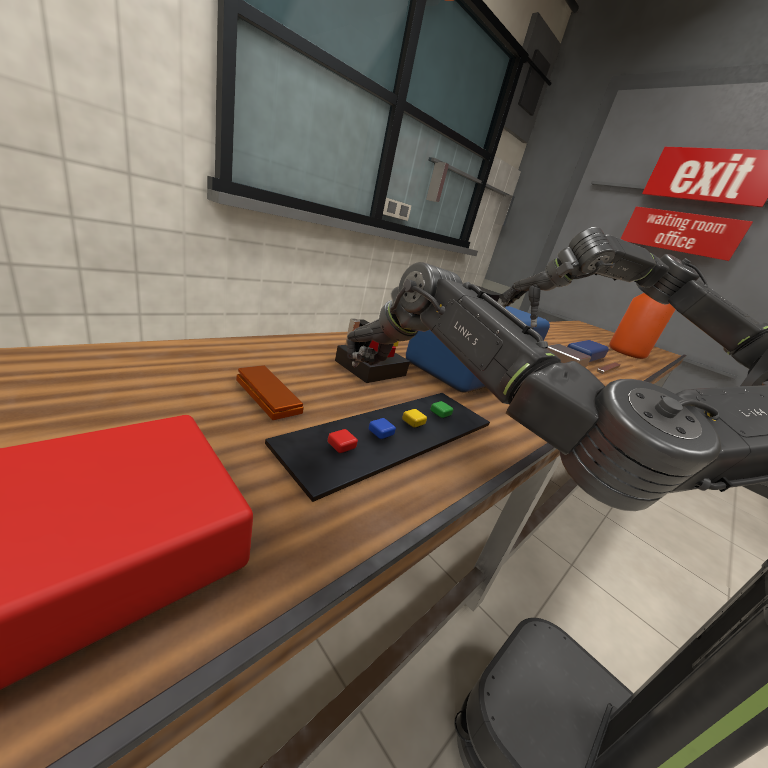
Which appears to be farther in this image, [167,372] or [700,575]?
[700,575]

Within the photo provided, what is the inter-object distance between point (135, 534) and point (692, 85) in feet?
17.68

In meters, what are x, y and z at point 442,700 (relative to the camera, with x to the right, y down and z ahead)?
(0.185, 1.003, 1.097)

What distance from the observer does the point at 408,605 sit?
4.418ft

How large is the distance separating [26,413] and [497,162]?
16.755 feet

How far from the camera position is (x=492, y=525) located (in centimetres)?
183.7

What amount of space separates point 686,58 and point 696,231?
1.77m

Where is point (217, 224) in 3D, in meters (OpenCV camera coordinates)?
(-1.244, -1.192, 2.587)

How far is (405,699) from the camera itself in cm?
107.7

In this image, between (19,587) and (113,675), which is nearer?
(19,587)

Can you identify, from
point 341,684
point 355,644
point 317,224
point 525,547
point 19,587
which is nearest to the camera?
point 19,587

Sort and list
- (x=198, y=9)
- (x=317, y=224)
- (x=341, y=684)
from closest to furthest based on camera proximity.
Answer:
(x=341, y=684) < (x=198, y=9) < (x=317, y=224)

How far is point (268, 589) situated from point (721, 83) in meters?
5.30

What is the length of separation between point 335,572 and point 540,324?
1.02 metres

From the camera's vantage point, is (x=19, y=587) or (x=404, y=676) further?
(x=404, y=676)

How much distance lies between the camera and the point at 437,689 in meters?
1.12

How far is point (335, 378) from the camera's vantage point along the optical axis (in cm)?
92.0

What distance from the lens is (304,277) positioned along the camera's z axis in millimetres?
3268

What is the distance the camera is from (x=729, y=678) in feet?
1.93

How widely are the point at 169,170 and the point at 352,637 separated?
111.13 inches

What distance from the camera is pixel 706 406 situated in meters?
0.31

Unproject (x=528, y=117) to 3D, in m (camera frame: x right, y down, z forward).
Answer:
(1.793, -3.307, 4.296)

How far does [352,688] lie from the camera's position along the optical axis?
34.40 inches
